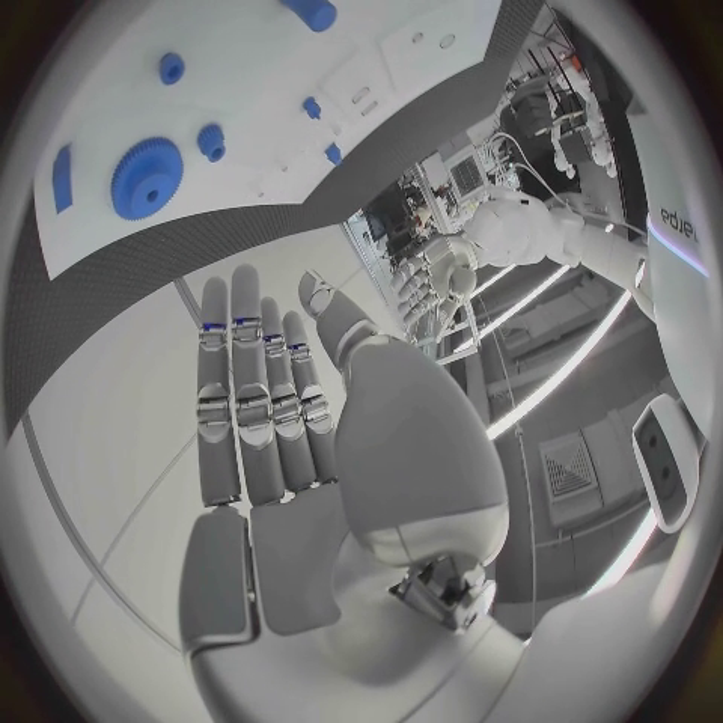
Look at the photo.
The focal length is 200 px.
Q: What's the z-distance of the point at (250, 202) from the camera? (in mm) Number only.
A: 195
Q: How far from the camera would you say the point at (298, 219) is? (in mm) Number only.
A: 353
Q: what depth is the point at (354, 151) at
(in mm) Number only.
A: 245
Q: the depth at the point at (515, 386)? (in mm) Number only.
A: 2694
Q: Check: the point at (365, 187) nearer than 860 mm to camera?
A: yes
